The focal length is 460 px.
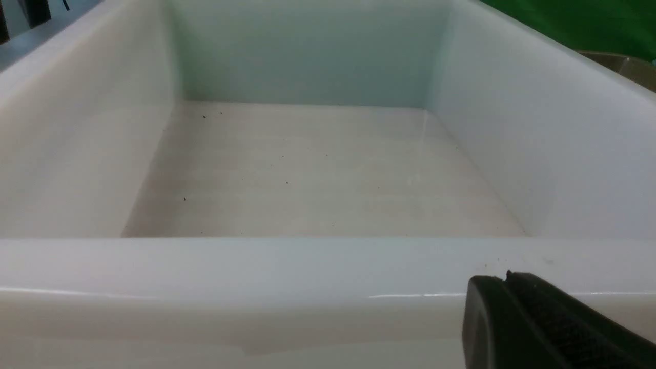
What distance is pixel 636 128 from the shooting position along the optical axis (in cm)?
31.2

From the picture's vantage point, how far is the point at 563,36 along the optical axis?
619mm

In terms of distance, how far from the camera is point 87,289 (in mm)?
127

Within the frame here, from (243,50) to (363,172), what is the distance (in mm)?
223

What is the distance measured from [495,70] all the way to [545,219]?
0.170m

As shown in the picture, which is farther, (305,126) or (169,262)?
(305,126)

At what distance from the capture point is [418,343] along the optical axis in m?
0.139

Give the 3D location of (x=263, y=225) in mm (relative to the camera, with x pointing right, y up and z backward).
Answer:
(-55, -29, -381)

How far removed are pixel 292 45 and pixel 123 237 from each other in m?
0.320

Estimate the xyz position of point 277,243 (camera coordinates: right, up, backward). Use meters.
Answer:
(-0.016, -0.017, -0.144)

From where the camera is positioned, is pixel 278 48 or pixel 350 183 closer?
pixel 350 183

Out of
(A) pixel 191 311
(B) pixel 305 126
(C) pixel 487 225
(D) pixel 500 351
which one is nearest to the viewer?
(D) pixel 500 351

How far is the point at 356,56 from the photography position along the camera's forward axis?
0.584 meters

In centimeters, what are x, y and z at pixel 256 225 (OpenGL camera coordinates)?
(-6.0, -2.9, -37.9)

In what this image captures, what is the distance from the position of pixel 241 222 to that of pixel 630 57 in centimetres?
56.5

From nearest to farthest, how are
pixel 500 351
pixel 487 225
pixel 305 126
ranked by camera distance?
pixel 500 351 → pixel 487 225 → pixel 305 126

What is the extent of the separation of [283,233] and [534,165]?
23.3cm

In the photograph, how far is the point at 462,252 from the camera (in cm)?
14.7

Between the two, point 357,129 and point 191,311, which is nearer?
point 191,311

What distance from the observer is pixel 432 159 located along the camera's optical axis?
513 mm

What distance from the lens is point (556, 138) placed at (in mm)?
387

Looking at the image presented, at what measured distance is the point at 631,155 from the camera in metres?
0.316

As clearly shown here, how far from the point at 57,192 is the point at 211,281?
170mm
